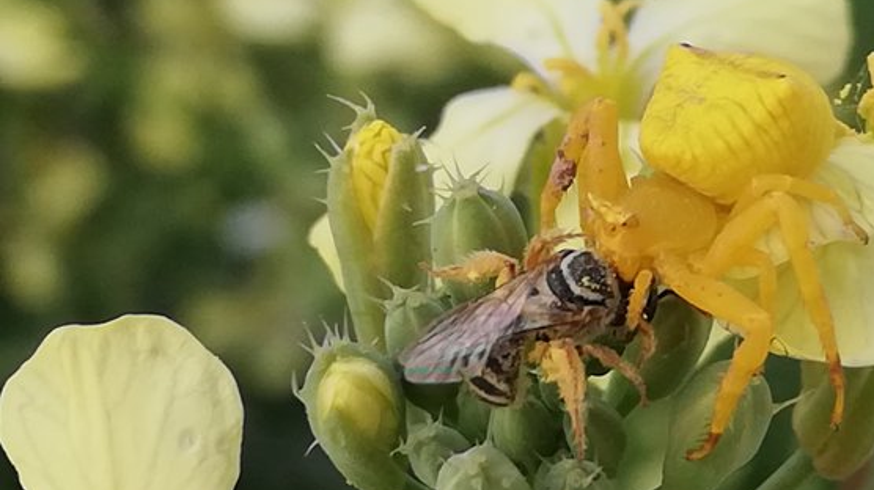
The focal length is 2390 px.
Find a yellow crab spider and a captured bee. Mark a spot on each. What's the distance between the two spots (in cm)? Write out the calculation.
Yellow crab spider: pixel (711, 200), depth ~ 8.6 cm
Captured bee: pixel (530, 332), depth ~ 8.2 cm
Gap in the image plane ~ 0.8 cm
Depth gap = 8.6 - 8.2 = 0.4 cm
Straight-line distance = sqrt(gap in the image plane**2 + depth gap**2) = sqrt(0.8**2 + 0.4**2) = 0.9 cm
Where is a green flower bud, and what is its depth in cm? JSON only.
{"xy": [378, 215], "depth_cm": 8.6}
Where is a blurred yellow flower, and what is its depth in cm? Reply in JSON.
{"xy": [585, 30], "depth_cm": 10.2}
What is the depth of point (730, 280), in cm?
8.5
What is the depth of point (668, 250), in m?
0.085
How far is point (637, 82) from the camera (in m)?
0.101
